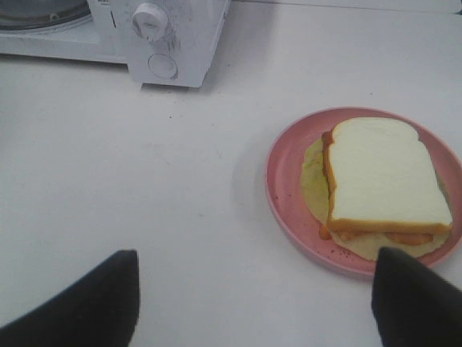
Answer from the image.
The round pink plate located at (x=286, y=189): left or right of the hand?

right

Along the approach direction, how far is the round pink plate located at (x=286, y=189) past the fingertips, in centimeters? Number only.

29.5

